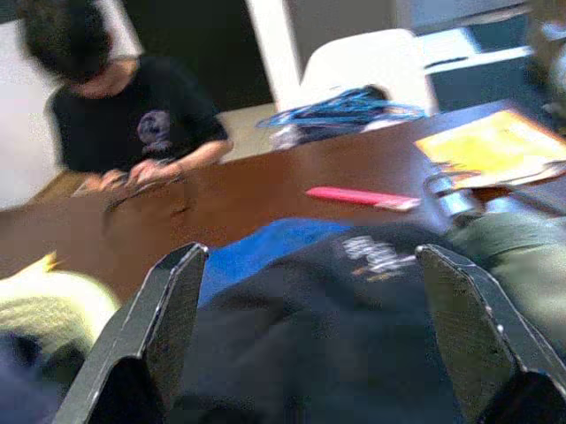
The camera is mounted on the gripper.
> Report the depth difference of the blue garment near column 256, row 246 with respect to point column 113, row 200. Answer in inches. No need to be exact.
-8 inches.
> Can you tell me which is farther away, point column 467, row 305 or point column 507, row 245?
Point column 507, row 245.
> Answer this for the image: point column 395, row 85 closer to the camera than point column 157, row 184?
No.
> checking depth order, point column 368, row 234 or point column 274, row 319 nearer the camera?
Point column 274, row 319.
